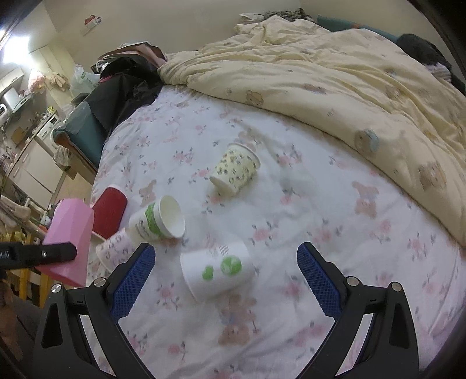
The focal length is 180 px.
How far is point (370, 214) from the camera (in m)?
0.208
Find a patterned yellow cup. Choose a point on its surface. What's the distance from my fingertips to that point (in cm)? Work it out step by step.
Where the fingertips would meet: at (227, 243), depth ~ 12.9 cm
Patterned yellow cup: at (236, 169), depth ~ 28.4 cm
Forward = object depth - fingertip depth = 28.4 - 12.9 = 15.5 cm
Right of the fingertips ~ 1.5 cm
Down from the fingertips ~ -7.6 cm
Straight-line distance = sqrt(forward**2 + right**2 + down**2) = sqrt(15.5**2 + 1.5**2 + (-7.6)**2) = 17.3 cm
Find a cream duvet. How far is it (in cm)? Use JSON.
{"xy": [334, 78], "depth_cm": 33.2}
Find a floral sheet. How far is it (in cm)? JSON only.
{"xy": [320, 204], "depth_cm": 25.2}
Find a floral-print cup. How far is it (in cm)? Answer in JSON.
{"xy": [112, 250], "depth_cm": 24.4}
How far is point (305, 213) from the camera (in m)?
0.255
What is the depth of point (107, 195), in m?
0.328
